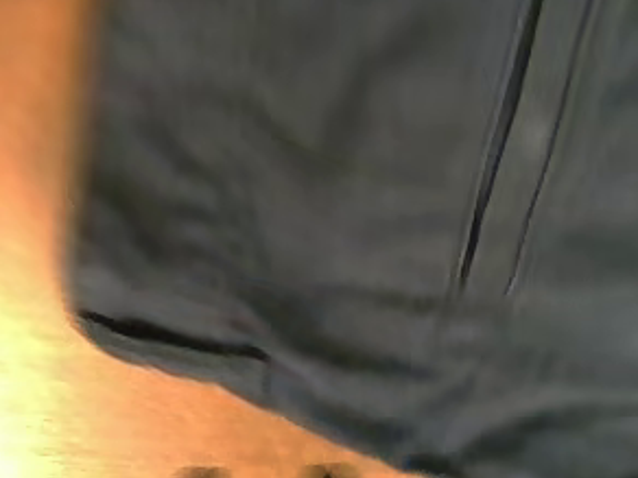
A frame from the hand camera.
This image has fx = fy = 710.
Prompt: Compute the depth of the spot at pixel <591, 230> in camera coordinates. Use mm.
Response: About 175 millimeters from the camera.

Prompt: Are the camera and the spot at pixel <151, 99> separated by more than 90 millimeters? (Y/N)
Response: Y

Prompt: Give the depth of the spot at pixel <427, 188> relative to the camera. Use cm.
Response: Depth: 17 centimeters.

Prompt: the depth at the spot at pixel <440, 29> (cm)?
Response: The spot at pixel <440, 29> sits about 16 centimeters away.

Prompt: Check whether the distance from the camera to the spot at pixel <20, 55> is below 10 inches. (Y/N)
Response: Y

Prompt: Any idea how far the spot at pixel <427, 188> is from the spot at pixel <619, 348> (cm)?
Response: Roughly 6 centimeters in a straight line.

